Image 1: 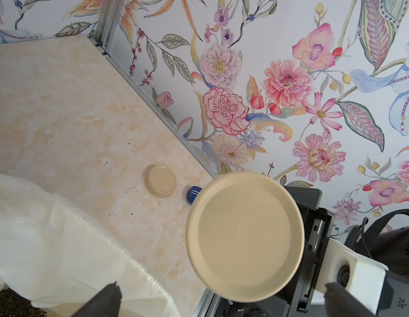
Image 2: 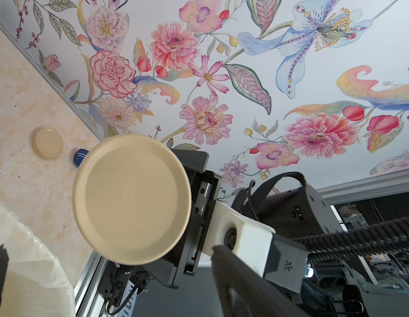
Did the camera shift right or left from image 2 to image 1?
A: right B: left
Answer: B: left
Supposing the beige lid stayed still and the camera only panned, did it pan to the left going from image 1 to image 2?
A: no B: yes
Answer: A: no
